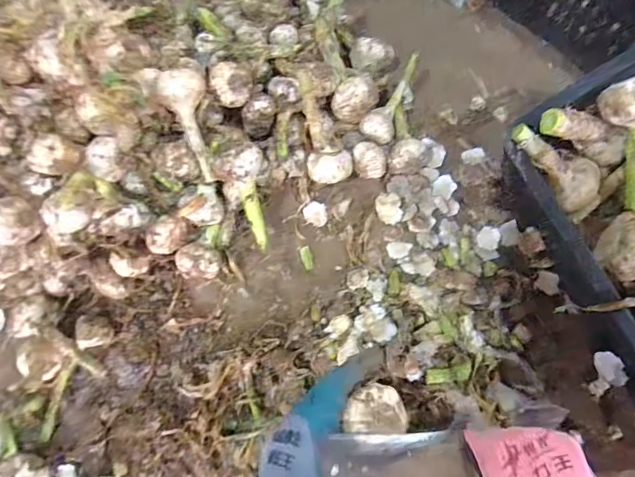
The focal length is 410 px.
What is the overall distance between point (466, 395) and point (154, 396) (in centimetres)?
39.3

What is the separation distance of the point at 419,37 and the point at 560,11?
0.711 feet

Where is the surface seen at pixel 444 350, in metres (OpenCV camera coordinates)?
(0.158, 0.138, 0.493)

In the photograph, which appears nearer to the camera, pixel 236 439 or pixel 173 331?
pixel 236 439

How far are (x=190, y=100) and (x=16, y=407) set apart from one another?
44.5cm

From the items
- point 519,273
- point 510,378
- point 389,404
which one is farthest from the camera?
point 519,273

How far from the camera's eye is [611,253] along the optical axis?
0.360 meters

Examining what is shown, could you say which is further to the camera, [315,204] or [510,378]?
[315,204]

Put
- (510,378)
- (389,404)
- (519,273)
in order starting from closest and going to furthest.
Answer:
(389,404), (510,378), (519,273)

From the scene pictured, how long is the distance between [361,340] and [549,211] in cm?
26.5

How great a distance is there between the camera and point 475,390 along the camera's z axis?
49.0 centimetres

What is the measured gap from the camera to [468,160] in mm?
590

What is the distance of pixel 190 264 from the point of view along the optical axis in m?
0.544

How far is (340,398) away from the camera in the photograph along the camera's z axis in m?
0.316

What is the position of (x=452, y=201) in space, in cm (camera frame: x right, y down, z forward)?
(19.6, -5.3, 57.5)

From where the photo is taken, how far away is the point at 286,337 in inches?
21.09

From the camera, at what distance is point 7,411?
0.553 m

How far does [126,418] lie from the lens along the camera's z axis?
53.8 cm

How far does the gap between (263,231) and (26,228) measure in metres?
0.267

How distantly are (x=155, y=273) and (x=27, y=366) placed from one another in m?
0.176

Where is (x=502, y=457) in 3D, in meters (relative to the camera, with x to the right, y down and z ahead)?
(0.135, 0.159, 0.286)

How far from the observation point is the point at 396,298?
0.538 meters
